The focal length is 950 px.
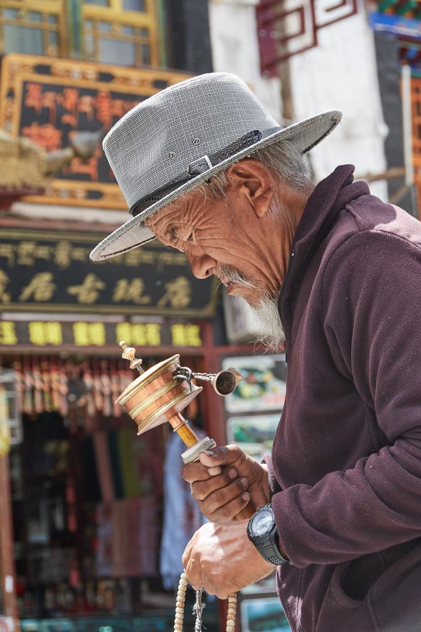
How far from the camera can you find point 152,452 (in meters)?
7.47

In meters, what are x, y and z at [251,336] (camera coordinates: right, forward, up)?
(0.29, 6.80, -0.15)

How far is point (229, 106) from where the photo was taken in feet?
6.11

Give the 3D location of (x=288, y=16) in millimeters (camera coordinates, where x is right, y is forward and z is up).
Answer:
(614, 7484, 2360)

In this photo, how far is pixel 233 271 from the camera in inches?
73.1

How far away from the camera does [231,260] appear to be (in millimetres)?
1840

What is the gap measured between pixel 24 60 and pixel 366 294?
498cm

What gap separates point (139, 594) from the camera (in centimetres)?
781

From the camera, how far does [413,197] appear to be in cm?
725

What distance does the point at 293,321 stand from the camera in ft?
5.72

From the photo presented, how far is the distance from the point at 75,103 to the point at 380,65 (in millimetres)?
2932

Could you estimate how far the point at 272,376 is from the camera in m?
6.89

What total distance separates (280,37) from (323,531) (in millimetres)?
6464

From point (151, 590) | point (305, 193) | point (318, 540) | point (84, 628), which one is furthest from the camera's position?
point (151, 590)

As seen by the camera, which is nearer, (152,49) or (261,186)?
(261,186)

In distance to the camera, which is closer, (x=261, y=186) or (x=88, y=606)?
(x=261, y=186)

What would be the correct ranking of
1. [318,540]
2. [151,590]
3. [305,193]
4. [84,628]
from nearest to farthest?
[318,540] < [305,193] < [84,628] < [151,590]

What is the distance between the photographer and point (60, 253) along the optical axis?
6266 mm

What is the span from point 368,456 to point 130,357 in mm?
664

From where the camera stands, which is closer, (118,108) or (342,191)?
(342,191)

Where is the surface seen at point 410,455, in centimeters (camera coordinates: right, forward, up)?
(30, 144, -21)

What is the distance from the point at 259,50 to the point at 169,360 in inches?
230

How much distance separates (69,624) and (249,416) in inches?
73.6
